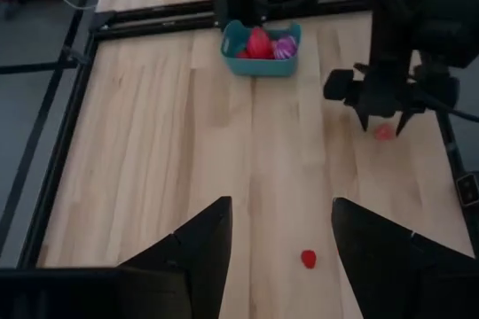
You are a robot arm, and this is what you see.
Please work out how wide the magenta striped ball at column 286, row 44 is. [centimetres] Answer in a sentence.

I'd put it at 4.3 cm.

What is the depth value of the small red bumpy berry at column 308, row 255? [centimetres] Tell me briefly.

About 44.0 cm from the camera.

